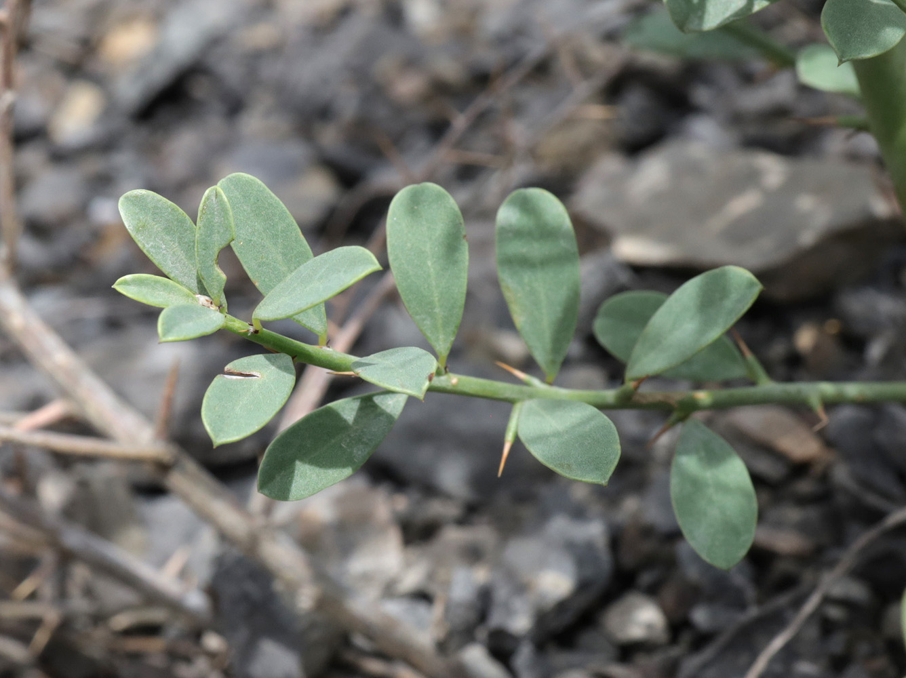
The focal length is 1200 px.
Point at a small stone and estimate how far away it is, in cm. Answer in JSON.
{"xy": [77, 114], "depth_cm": 37.0}
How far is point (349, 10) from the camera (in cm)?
38.1
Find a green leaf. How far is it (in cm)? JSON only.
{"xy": [540, 273], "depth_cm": 15.5}
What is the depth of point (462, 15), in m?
0.360
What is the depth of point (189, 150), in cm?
34.3
